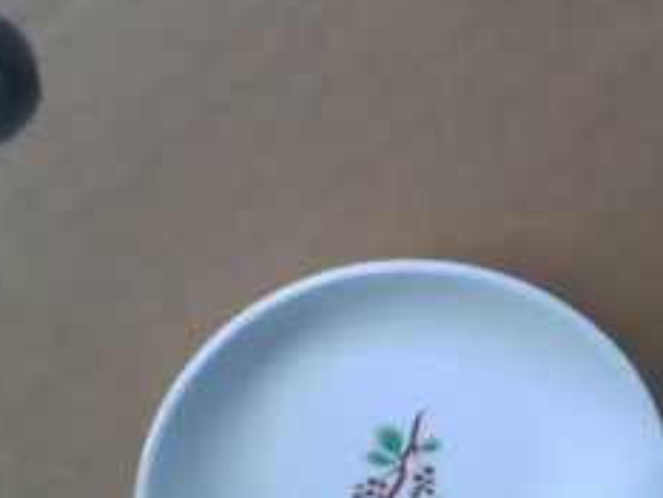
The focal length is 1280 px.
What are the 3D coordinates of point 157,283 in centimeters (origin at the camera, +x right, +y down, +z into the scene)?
(-3.2, 0.6, 24.5)

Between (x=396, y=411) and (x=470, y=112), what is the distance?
57 millimetres

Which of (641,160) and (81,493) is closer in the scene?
(641,160)

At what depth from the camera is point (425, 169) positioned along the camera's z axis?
0.24 m

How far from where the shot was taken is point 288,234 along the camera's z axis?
242mm

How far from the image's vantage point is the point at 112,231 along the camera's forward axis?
242 millimetres

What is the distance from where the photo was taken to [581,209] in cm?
24.2

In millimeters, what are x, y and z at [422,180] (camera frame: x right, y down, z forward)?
(17, -13, 239)

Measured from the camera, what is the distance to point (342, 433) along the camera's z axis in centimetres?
23.8

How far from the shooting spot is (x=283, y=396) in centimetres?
23.6

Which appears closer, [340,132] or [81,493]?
[340,132]

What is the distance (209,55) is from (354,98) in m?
0.03

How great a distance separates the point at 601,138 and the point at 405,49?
40 mm

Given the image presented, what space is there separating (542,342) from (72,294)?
88mm

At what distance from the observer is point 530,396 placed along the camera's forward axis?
0.767ft

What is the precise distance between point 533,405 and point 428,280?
3.1 cm

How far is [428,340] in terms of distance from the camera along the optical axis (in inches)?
9.12

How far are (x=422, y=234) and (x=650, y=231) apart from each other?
0.145ft

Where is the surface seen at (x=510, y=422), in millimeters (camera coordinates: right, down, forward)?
(33, 32, 236)

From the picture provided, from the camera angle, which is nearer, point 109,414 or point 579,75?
point 579,75

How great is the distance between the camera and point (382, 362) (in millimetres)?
233
